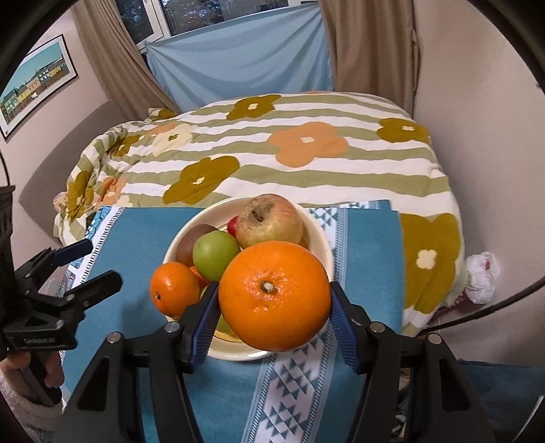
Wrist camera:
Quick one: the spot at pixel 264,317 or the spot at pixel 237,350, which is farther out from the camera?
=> The spot at pixel 237,350.
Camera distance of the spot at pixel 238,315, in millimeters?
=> 88 millimeters.
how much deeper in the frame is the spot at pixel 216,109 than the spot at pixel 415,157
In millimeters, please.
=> 495 millimeters.
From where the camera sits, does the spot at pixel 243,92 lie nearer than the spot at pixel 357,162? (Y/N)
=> N.
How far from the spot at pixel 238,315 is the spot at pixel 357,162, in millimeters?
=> 620 millimeters.
